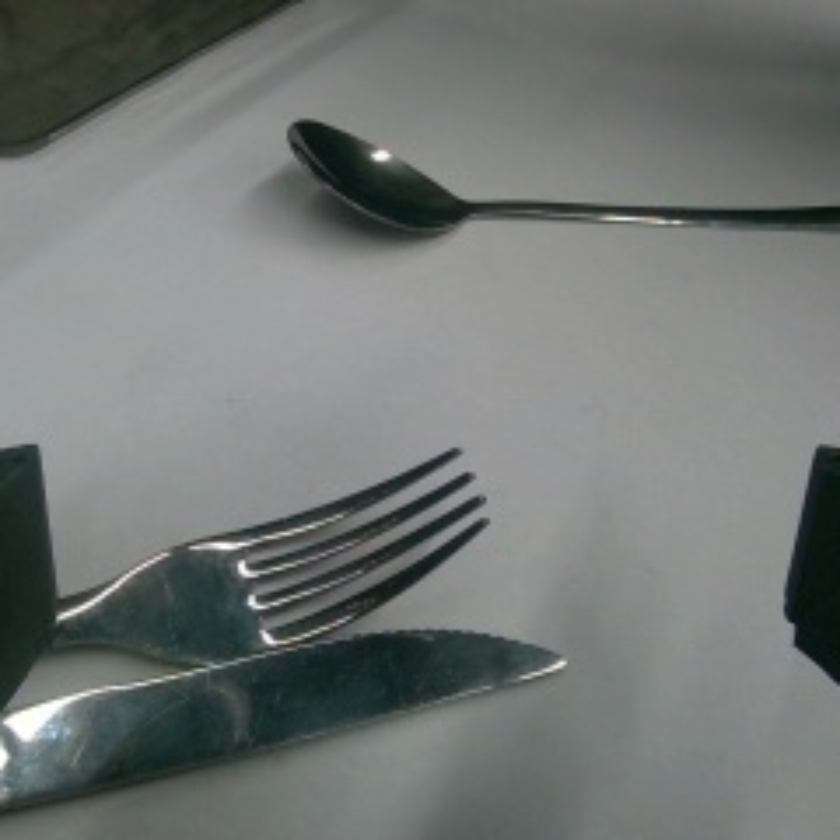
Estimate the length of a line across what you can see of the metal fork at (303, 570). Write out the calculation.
Actual size ≈ 7.3 cm
Endpoints: (98, 643), (471, 512)
Size in the image = √((471 − 98)² + (643 − 512)²) = 395 px
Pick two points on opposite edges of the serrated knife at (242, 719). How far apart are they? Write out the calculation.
Actual size ≈ 1.5 cm
Endpoints: (229, 662), (250, 754)
Size in the image = √((250 − 229)² + (754 − 662)²) = 94 px
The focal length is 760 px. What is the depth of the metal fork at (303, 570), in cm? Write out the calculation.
Depth = focal length × actual size / size in the image = 760 × 7.3 / 395 = 14.0 cm
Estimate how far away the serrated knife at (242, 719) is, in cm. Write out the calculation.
Depth = focal length × actual size / size in the image = 760 × 1.5 / 94 = 12.1 cm
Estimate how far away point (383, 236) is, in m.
0.20
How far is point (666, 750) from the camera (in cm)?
12.7
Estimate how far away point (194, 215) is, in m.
0.20
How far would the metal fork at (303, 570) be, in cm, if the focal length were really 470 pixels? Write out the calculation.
Depth = focal length × actual size / size in the image = 470 × 7.3 / 395 = 8.7 cm
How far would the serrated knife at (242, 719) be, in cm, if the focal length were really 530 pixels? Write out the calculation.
Depth = focal length × actual size / size in the image = 530 × 1.5 / 94 = 8.5 cm
